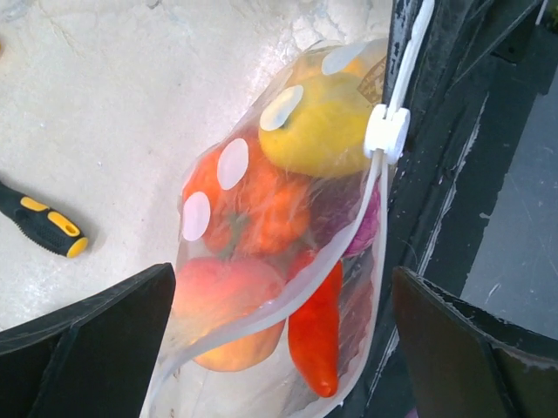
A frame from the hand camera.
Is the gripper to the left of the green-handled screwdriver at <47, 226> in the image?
no
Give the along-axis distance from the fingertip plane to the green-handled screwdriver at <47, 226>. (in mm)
108 mm forward.
